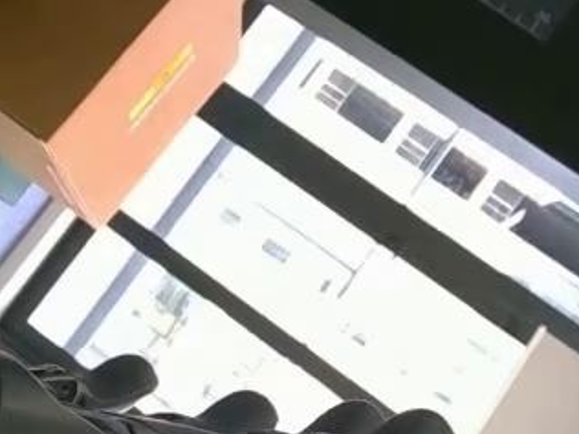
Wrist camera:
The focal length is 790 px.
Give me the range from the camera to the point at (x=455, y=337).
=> 2.91m.
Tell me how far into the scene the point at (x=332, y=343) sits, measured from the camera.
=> 2.92m.
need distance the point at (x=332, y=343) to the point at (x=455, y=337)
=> 0.45m.
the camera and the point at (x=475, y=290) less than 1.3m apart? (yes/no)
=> No.
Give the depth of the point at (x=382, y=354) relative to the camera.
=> 2.91m.
